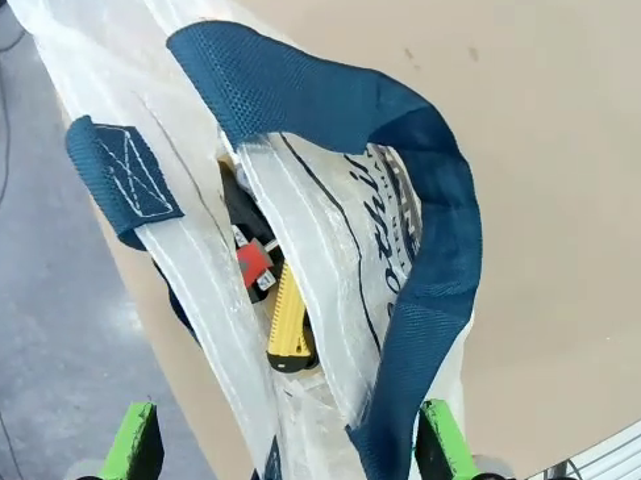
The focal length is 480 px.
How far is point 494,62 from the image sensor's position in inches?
15.18

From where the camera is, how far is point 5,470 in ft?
4.66

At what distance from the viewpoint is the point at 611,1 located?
366 mm

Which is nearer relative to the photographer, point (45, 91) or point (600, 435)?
point (600, 435)

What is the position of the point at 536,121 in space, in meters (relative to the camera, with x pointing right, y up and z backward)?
(0.194, 0.108, -0.391)

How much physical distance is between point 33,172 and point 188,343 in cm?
116.2

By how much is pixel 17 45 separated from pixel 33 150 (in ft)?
1.24

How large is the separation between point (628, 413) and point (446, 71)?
0.41 meters

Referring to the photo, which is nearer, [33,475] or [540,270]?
[540,270]

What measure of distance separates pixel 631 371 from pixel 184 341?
47.4 centimetres

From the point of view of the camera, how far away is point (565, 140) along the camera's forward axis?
0.39m

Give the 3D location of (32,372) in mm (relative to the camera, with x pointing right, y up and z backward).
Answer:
(-970, -439, -1359)

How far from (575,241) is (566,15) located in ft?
0.70

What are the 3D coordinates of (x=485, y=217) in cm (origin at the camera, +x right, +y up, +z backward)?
(14.5, 2.1, -40.5)

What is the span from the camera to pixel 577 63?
0.38 m

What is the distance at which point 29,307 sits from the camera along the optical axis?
4.382 feet

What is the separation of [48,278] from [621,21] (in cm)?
152.5

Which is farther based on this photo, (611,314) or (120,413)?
(120,413)

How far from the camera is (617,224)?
0.40 metres

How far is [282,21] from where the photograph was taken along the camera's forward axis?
390 mm

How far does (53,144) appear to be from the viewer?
1.28 meters
